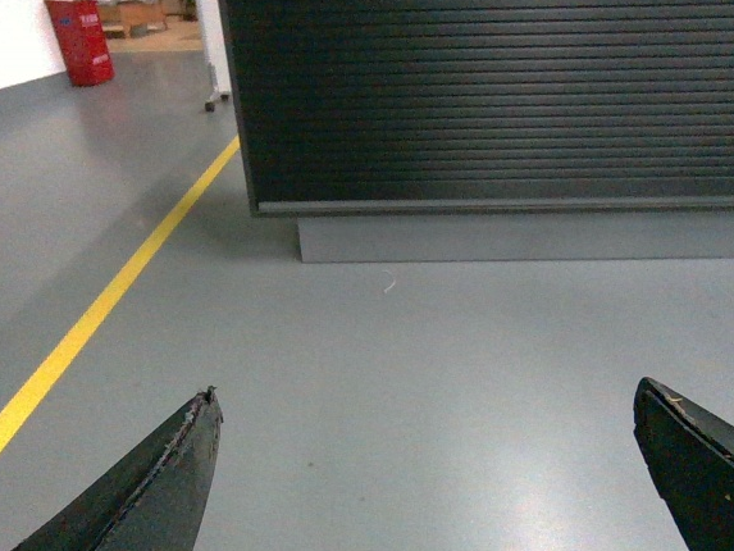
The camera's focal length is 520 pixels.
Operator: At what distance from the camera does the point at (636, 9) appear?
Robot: Somewhere near 98.0 cm.
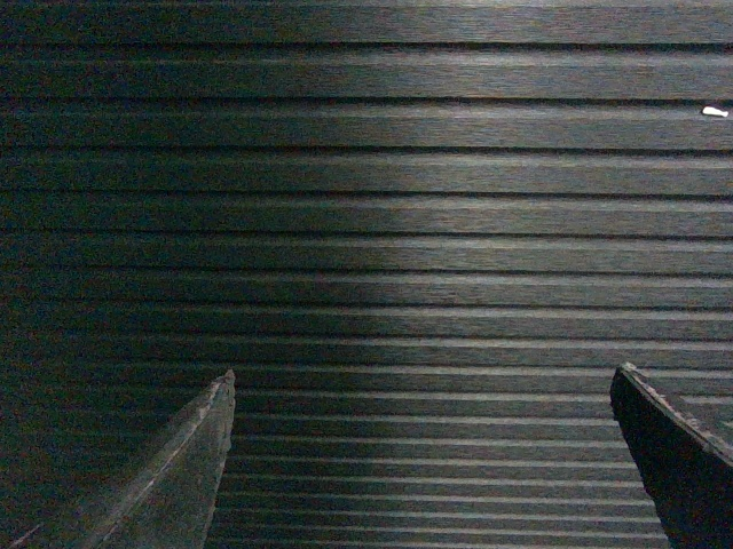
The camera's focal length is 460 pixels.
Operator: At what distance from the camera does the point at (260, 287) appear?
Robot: Somewhere near 28.2 cm.
